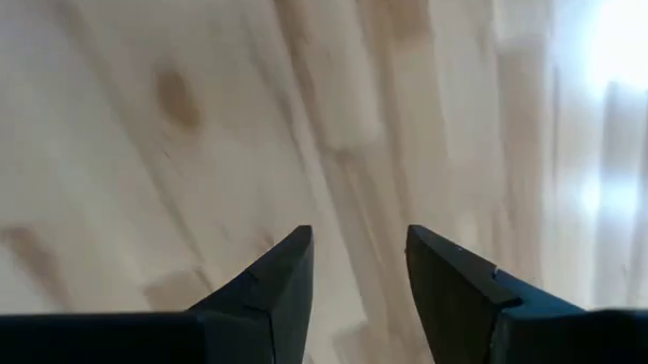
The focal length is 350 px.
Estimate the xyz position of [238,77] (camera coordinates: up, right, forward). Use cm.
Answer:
(5.8, -4.6, 19.3)

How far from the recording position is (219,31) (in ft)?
0.599

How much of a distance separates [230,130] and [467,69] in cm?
15.4

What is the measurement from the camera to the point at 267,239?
232 millimetres

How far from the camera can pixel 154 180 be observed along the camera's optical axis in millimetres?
201

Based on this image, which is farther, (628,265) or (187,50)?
(628,265)

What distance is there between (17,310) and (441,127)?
0.282m

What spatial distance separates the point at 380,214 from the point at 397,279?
0.061 meters

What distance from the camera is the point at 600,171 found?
0.285 metres

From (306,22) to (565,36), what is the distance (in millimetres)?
179

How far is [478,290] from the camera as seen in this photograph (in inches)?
2.57

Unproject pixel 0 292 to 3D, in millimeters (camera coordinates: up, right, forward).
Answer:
(-63, -183, 202)

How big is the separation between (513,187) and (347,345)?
0.182 meters

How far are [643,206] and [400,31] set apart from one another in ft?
0.968

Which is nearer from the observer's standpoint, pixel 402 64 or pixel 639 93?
pixel 402 64

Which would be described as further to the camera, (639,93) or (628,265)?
(628,265)

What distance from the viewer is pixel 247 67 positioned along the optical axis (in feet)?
0.630

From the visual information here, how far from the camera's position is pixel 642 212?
31.7 centimetres

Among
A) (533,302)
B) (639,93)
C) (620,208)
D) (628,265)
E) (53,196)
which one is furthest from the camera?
(628,265)

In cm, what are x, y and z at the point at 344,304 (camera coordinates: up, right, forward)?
(-9.3, 1.6, 26.7)

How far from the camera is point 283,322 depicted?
6.5 centimetres

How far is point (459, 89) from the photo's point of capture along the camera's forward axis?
227mm

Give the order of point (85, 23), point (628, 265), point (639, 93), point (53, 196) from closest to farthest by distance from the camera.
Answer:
point (85, 23)
point (53, 196)
point (639, 93)
point (628, 265)
